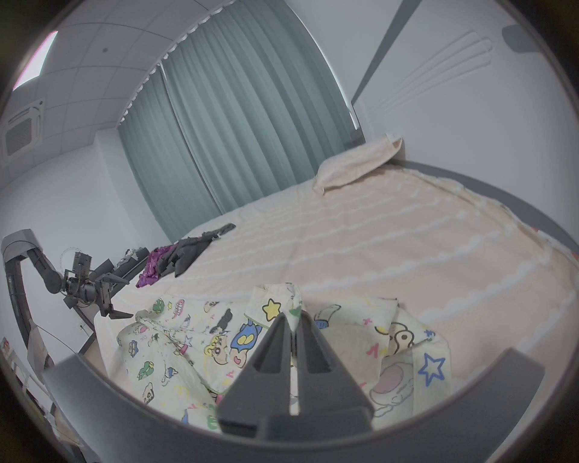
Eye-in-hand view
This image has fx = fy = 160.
Of the point at (208,204) and the point at (304,161), the camera is closer to the point at (304,161).
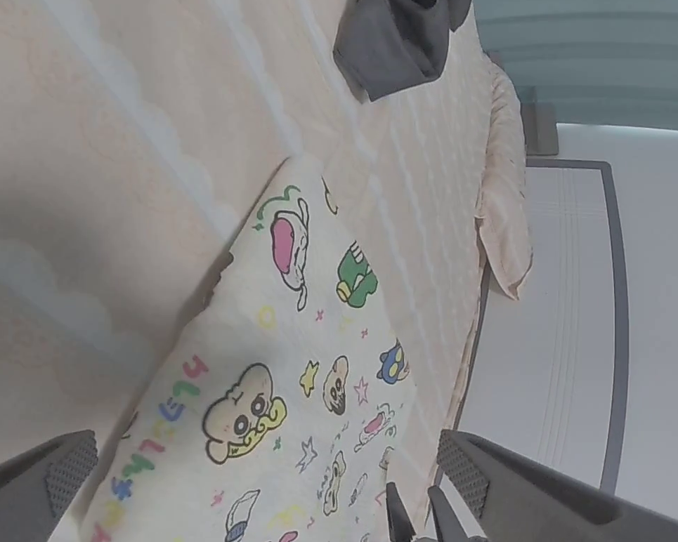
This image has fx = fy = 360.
Of the point at (87,234) and the point at (480,281), the camera is closer to the point at (87,234).
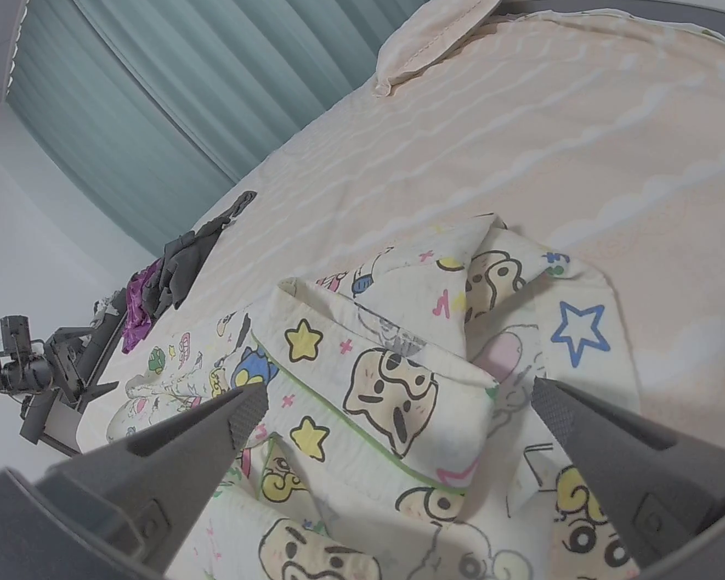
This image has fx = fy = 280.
Of the point at (197,335) and the point at (651,315), the camera is closer to the point at (651,315).
